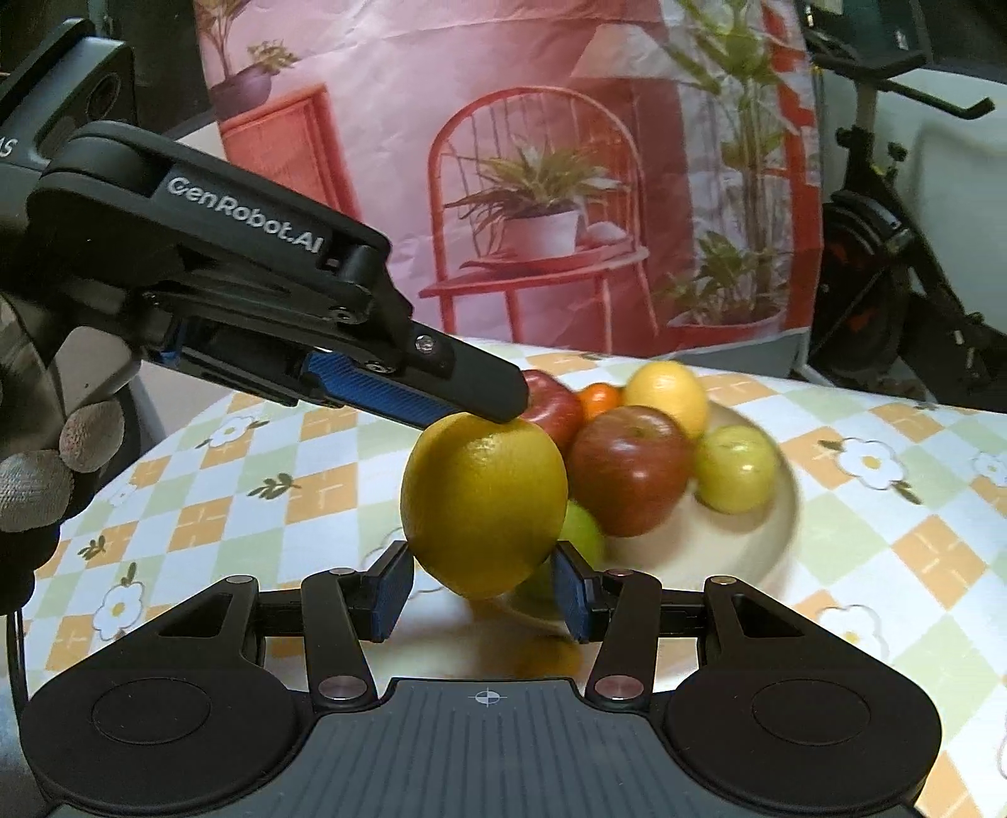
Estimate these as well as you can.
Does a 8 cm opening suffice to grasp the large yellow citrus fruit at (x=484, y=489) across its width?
yes
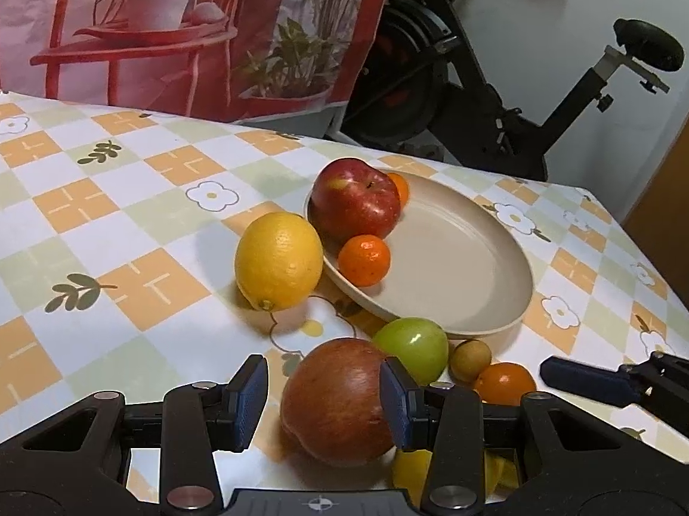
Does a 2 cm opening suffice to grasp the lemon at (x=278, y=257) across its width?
no
